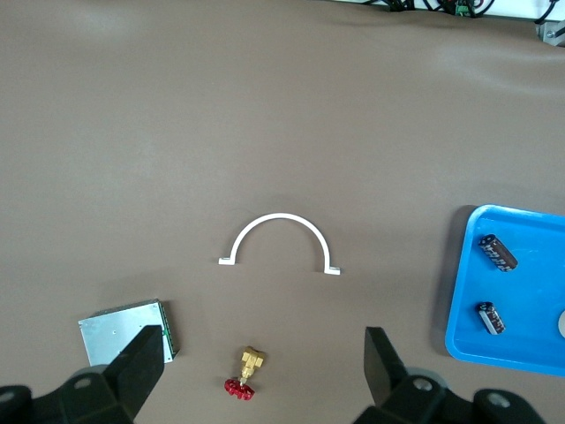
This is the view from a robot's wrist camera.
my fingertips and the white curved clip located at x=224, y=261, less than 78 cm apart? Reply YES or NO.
YES
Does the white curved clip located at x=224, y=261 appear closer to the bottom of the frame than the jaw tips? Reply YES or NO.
NO
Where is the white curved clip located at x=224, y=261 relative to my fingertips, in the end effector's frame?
8.8 cm to the left, 4.4 cm down, 38.5 cm forward
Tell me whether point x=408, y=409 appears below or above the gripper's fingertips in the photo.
below
